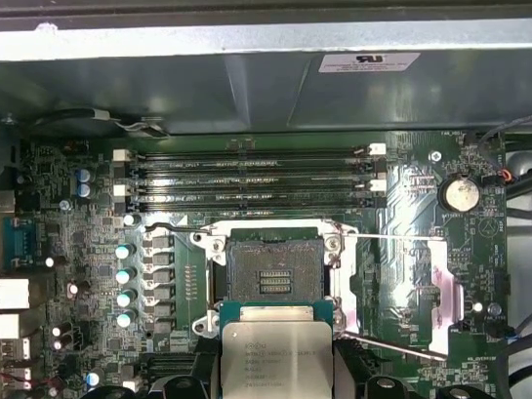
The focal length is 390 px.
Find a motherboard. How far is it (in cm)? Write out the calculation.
Position in the image: (147, 234)
Edges: (40, 282), (506, 263)
Span in the image = √((506 - 40)² + (282 - 263)²) = 466 px
True span ≈ 28.6 cm
Depth = focal length · true span / span in the image = 390 · 28.6 / 466 = 23.9 cm
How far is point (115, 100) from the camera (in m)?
0.175
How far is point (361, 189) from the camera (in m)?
0.233
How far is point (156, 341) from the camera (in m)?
0.242
